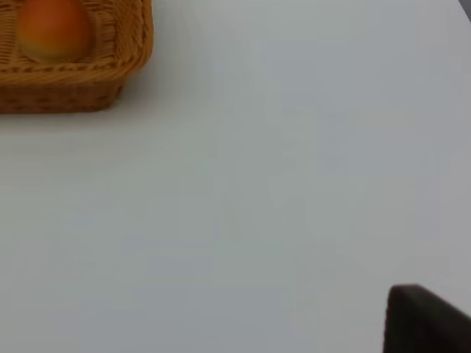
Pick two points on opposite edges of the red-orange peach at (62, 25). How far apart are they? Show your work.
Actual size ≈ 6.5 cm
Edges: (16, 25), (91, 25)
Size in pixels = 91 - 16 = 75 px
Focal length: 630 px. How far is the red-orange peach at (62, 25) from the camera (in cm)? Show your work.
Distance = focal length × actual size / size in pixels = 630 × 6.5 / 75 = 54.6 cm
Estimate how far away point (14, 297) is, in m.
0.419
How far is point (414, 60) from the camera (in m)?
0.579
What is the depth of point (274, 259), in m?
0.433
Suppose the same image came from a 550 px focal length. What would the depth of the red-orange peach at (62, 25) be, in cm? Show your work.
Distance = focal length × actual size / size in pixels = 550 × 6.5 / 75 = 47.7 cm
